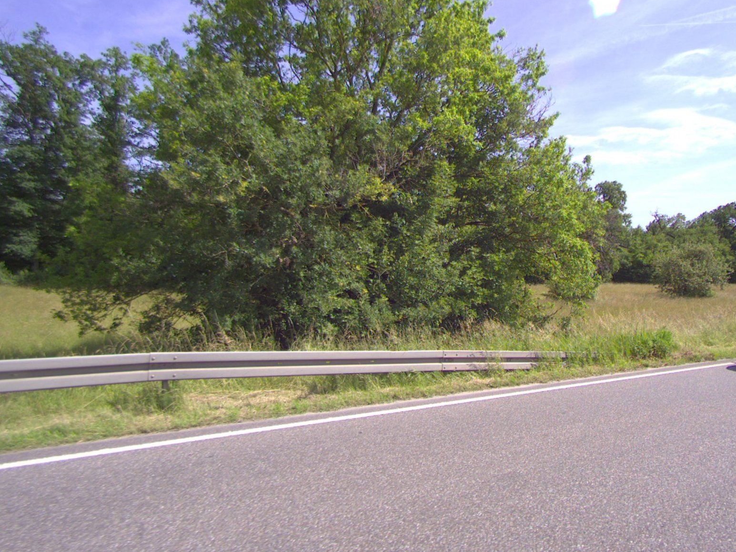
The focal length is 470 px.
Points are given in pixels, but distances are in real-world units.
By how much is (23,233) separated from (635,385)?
50.2 m

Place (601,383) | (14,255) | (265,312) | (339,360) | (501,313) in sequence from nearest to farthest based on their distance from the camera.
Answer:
(339,360) < (601,383) < (265,312) < (501,313) < (14,255)

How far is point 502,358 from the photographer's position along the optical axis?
25.5 ft

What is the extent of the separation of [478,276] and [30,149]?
45943 mm

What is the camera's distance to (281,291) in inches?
431

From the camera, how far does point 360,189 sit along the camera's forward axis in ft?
28.0

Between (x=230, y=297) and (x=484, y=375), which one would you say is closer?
(x=484, y=375)

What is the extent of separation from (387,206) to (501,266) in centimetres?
388

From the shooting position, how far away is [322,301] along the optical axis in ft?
28.4

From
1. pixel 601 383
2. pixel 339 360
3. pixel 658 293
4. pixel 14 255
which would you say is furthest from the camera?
pixel 14 255

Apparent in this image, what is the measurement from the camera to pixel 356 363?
21.3 feet

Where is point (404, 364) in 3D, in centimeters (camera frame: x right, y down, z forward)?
(53, 123, 678)

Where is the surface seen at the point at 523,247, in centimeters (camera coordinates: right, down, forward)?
(540, -96, 1593)

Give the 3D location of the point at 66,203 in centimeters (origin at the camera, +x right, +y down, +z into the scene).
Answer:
(-3041, -706, 4982)

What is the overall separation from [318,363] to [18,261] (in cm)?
5003

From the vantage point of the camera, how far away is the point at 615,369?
824 cm

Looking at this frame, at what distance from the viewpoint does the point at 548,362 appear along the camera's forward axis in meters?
8.03

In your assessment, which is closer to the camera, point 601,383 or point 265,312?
point 601,383

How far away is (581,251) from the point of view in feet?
41.5

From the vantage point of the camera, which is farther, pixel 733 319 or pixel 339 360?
pixel 733 319

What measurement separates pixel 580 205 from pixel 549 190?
99 centimetres

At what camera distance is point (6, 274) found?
4287cm

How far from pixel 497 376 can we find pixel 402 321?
5.17 meters
